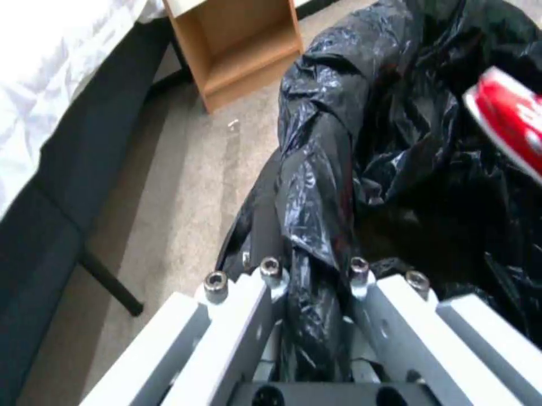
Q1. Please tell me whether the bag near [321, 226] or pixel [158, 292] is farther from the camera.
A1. Pixel [158, 292], I'd say.

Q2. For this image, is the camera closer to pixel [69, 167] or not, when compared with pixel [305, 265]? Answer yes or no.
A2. no

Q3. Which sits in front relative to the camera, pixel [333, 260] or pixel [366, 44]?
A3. Pixel [333, 260] is nearer.

